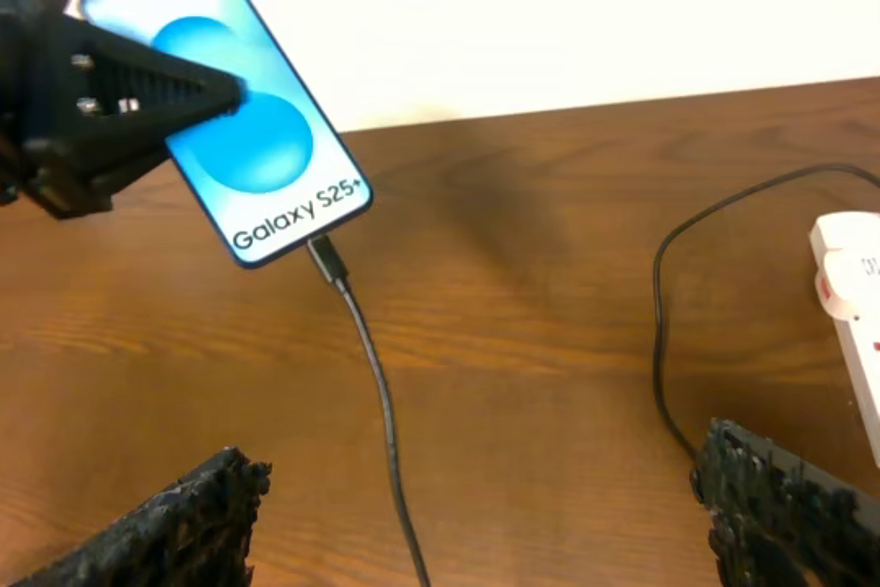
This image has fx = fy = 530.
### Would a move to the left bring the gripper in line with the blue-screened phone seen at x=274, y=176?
Yes

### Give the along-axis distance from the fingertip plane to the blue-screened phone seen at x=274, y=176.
7.0 inches

